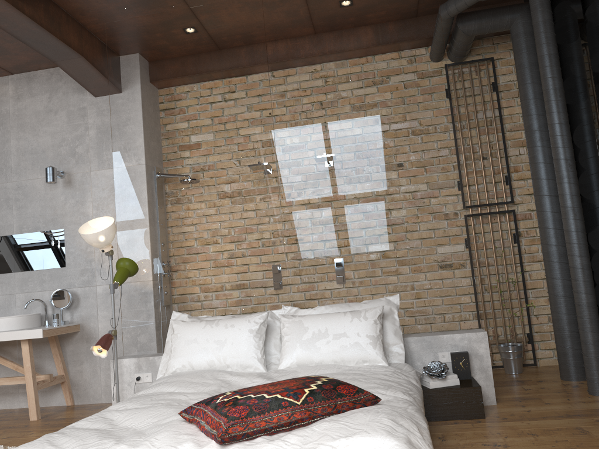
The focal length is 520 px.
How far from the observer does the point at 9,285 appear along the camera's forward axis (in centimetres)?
515

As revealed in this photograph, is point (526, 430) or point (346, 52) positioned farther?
point (346, 52)

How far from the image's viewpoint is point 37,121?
5278mm

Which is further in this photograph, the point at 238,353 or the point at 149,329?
the point at 149,329

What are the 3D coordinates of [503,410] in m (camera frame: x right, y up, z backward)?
(1.34, -1.22, -3.39)

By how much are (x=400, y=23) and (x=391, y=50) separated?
228 mm

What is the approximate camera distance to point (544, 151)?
4.19 metres

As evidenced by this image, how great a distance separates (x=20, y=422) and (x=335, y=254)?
3.03 meters

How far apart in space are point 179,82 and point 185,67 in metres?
0.13

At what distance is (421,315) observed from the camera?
388 centimetres

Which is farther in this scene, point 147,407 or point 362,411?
point 147,407

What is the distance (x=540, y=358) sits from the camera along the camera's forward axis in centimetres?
469

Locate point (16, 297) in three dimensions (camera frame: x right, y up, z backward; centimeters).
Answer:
(-280, -72, -513)

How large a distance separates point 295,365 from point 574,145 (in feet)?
8.88

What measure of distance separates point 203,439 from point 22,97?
4677 mm

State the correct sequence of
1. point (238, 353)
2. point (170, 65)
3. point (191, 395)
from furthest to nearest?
point (170, 65) → point (238, 353) → point (191, 395)

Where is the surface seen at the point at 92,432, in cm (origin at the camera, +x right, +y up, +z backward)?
(-88, -89, -222)

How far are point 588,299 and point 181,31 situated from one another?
3.80 m

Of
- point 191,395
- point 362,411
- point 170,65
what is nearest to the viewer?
point 362,411

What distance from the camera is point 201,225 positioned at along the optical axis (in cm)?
423

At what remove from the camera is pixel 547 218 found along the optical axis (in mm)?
4153

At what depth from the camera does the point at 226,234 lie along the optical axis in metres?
4.19

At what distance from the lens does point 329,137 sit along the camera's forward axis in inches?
162
